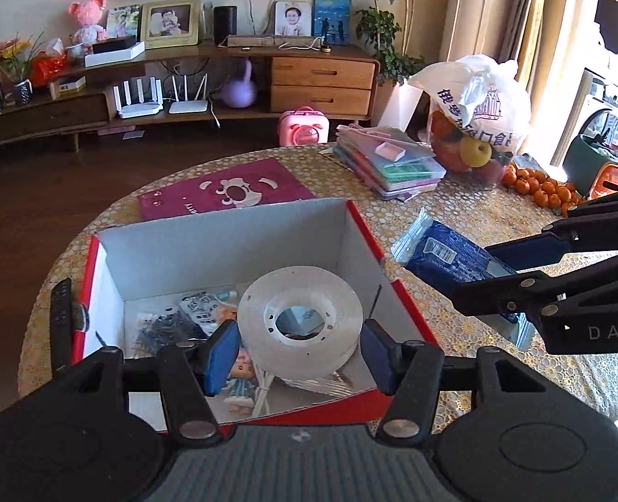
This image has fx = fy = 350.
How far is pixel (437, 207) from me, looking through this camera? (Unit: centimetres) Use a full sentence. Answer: Pixel (437, 207) is at a depth of 58.1 centimetres.
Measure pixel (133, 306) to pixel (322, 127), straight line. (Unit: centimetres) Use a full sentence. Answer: The distance from pixel (133, 306) to pixel (322, 127) is 137.1 centimetres.
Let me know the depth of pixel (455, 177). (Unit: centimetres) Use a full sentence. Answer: The z-distance from the camera to pixel (455, 177) is 66.5 centimetres.
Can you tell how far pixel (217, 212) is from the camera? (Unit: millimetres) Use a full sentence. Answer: The z-distance from the camera to pixel (217, 212) is 342 millimetres.
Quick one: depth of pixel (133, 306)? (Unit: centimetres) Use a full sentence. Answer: In this image, the depth of pixel (133, 306) is roughly 37.3 centimetres.
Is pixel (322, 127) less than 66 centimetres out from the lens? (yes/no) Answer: No
